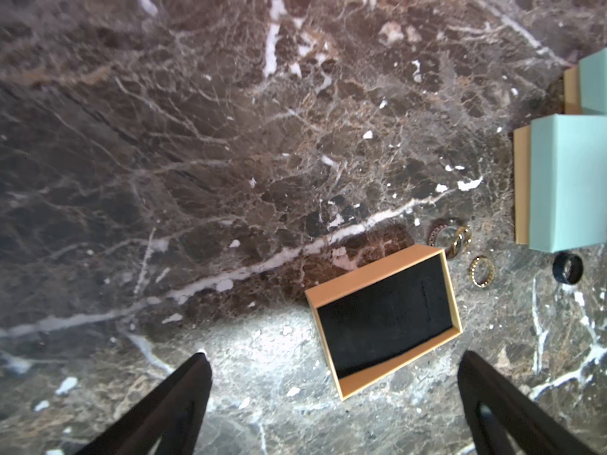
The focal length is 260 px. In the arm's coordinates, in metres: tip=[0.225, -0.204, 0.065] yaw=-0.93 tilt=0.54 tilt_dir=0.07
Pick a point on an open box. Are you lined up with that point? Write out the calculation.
Open box: pixel (384, 315)
Where the gripper would land: (303, 313)
Offset right in the picture ≈ 0.040 m
Offset up in the picture ≈ 0.002 m
Picture right, in the arm's axes = (cos(yaw), sin(yaw)) = (cos(-0.93), sin(-0.93)) = (0.598, -0.802)
Picture up, in the arm's axes = (-sin(yaw), cos(yaw)) = (0.802, 0.598)
Move = offset right × picture right + offset up × picture up = 0.040 × (0.598, -0.802) + 0.002 × (0.802, 0.598) = (0.026, -0.031) m
Goal = tip + move = (0.225, -0.204) + (0.026, -0.031) = (0.251, -0.235) m
Distance to move = √(0.026² + (-0.031)²) = 0.040 m
Lined up (within 0.02 m)? 0.040 ≥ 0.02, so no
